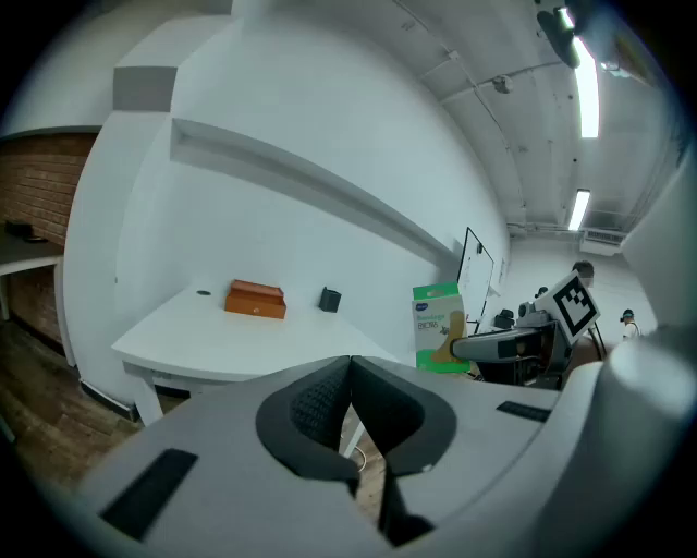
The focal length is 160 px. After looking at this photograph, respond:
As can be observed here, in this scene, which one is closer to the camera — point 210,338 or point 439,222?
point 210,338

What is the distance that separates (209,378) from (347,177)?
1.097m

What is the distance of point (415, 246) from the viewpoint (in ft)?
5.153

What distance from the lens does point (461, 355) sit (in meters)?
0.161

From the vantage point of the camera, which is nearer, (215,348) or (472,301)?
(215,348)

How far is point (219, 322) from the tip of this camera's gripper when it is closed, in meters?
0.626

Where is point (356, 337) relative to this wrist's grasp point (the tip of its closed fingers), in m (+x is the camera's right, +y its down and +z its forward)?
(0.019, 0.235, 0.667)

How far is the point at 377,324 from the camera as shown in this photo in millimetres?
1456

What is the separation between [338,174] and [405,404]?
3.450ft

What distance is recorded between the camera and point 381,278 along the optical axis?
1392 millimetres

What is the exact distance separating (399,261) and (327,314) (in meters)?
0.841

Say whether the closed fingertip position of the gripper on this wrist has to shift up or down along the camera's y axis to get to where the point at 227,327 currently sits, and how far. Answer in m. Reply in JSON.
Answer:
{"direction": "down", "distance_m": 0.118}

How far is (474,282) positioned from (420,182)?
1408 mm

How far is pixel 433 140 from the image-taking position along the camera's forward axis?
1.330 m

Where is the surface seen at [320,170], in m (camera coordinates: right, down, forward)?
(-0.176, -0.625, 0.845)

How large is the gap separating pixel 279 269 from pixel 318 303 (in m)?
0.352

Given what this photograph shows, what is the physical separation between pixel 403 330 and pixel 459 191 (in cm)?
180.6

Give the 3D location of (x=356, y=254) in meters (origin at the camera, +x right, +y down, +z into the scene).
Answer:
(0.041, -0.179, 1.217)

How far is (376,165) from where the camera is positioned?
100.0 cm

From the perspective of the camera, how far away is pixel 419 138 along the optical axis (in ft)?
3.978

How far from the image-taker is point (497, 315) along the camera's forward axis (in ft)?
11.661

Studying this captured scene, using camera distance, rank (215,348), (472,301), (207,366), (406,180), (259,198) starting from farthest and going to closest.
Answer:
(472,301) > (406,180) > (259,198) > (215,348) > (207,366)

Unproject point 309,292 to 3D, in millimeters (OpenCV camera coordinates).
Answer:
(-274, 95, 1071)

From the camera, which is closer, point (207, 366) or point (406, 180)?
point (207, 366)

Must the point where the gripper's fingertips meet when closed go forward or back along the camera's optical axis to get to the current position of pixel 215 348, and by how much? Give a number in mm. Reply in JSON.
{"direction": "forward", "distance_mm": 248}

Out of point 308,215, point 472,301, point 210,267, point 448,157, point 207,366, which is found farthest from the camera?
point 472,301

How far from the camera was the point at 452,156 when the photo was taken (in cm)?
154.2
